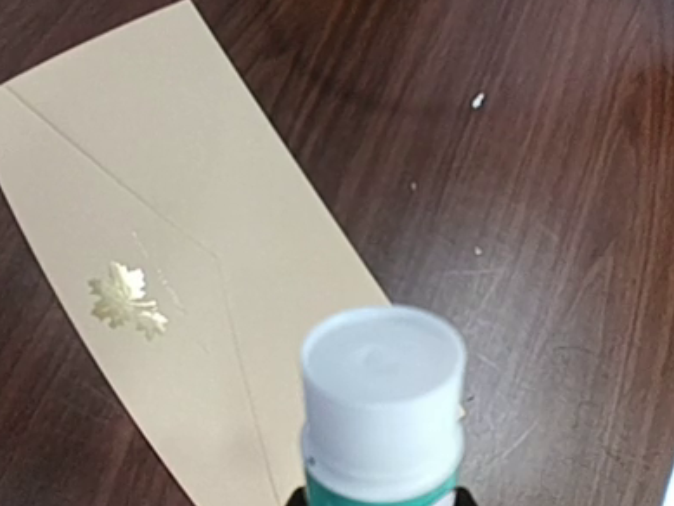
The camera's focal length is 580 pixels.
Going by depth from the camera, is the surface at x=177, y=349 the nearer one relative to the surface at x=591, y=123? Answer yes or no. Yes
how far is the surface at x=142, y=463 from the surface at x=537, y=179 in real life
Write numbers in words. Twenty-two centimetres
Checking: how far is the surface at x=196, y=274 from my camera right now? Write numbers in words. Twenty-two centimetres
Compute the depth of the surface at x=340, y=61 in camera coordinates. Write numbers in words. Twenty-six centimetres
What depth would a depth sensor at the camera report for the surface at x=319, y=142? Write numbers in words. Twenty-five centimetres
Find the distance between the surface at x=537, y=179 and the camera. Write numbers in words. Twenty-seven centimetres
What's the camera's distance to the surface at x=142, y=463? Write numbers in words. Twenty centimetres
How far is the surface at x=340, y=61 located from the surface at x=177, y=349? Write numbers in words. Fifteen centimetres
